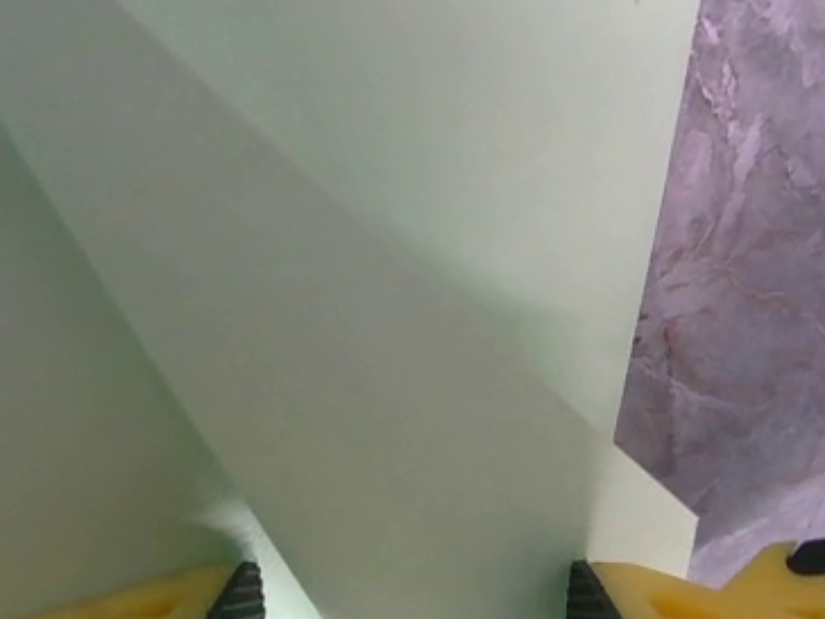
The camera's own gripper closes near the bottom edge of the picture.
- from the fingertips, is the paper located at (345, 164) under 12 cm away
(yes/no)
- Yes
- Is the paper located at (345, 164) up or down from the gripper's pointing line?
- Up
